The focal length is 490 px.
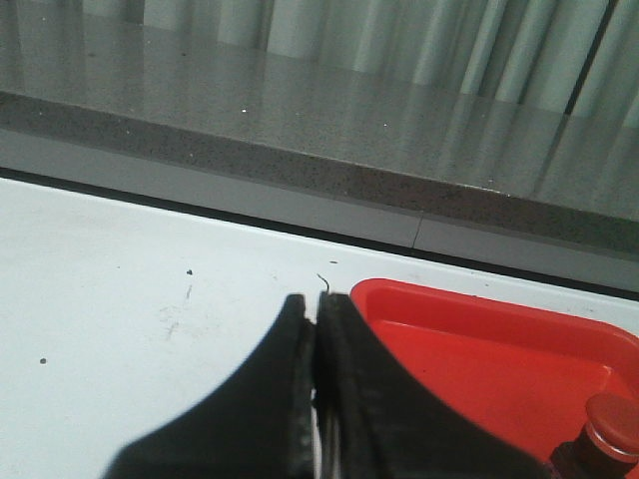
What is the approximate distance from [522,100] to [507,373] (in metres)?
0.910

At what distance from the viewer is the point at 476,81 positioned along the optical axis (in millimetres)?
1116

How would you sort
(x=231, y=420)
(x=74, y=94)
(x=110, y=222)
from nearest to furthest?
(x=231, y=420), (x=110, y=222), (x=74, y=94)

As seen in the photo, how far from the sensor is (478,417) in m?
0.347

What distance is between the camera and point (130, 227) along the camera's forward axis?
496 mm

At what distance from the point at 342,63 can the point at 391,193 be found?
69.2 centimetres

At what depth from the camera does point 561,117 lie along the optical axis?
1.072m

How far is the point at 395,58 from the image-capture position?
3.699 ft

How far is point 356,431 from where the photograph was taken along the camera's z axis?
72 millimetres

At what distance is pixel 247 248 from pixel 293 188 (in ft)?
0.273

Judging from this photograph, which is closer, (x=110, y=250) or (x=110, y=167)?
(x=110, y=250)

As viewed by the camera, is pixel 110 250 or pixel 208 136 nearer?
pixel 110 250

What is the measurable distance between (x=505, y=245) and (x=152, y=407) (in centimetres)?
39.8

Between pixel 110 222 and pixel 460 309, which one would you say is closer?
pixel 460 309

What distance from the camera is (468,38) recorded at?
1.092m

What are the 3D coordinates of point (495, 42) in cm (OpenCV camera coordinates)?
(39.1, -39.0, 109.9)

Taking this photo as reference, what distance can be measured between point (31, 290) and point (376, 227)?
0.333 m

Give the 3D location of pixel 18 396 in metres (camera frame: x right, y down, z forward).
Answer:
(-0.181, 0.107, 0.295)

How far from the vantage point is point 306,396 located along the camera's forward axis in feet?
0.269

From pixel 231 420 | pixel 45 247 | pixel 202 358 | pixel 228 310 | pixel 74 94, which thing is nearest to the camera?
pixel 231 420

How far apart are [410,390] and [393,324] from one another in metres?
0.359

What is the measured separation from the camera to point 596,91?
3.636ft

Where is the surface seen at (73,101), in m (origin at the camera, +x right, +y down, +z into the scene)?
(-0.257, -0.121, 0.513)
